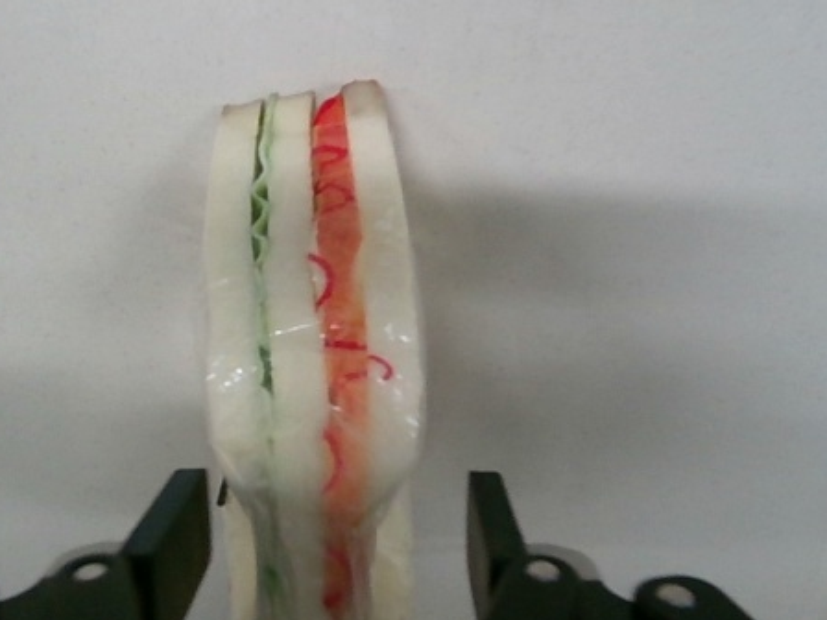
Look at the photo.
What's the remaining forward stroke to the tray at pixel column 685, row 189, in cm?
6.7
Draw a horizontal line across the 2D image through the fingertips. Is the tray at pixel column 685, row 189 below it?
no
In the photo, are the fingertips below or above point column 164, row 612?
above
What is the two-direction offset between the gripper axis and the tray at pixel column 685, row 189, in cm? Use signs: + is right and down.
10.2, -6.7
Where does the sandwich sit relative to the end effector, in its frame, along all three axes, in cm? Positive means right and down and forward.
-0.5, -3.1, -0.1
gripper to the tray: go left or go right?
right
